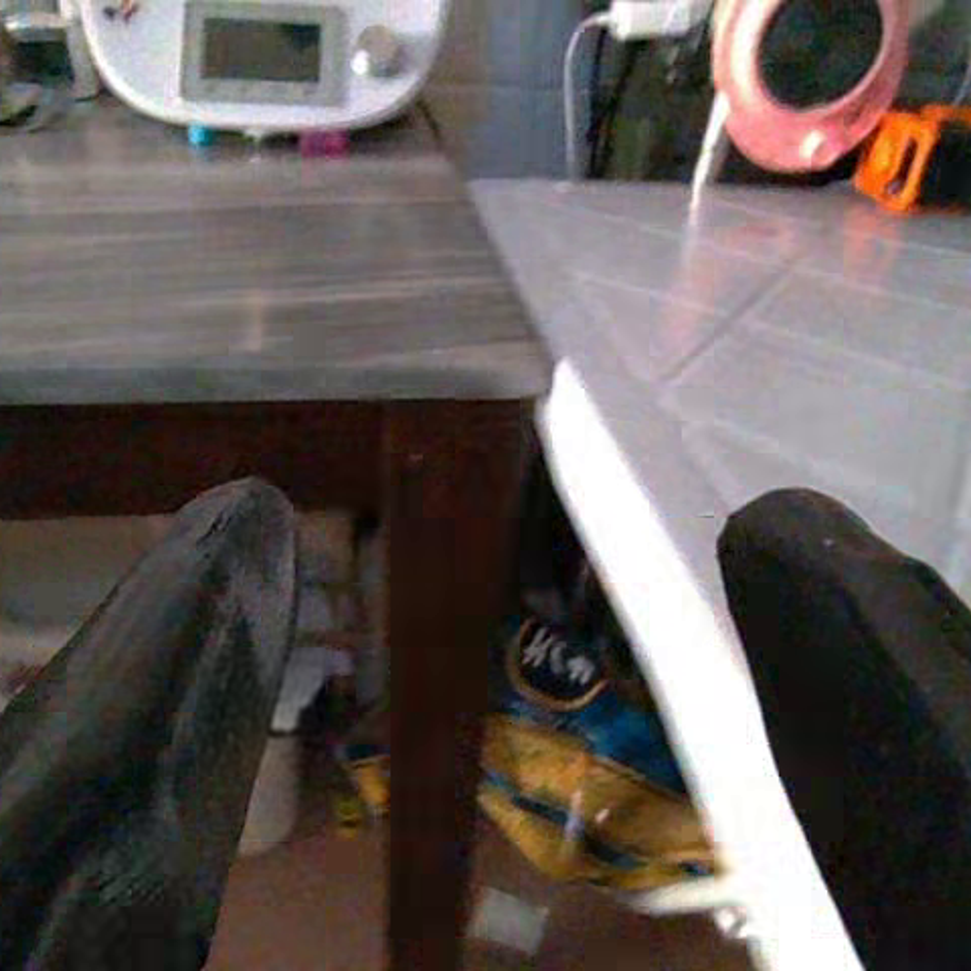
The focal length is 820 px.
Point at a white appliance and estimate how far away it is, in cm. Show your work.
Pixel: (241, 65)
Endpoints: (98, 67), (431, 67)
Apparent span = 431 - 98 = 333 px
Physical span ≈ 25.2 cm
Distance = focal length · physical span / apparent span = 820 · 25.2 / 333 = 62.1 cm
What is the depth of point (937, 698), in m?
0.064
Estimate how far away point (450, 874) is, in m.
0.583
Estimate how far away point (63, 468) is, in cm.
35.5
